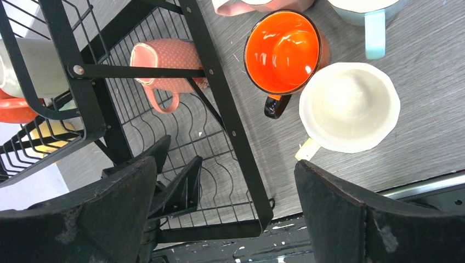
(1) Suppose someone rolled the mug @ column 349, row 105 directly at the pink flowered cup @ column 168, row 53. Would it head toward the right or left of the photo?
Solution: left
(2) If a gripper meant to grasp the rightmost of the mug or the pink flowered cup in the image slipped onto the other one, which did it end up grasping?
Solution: the pink flowered cup
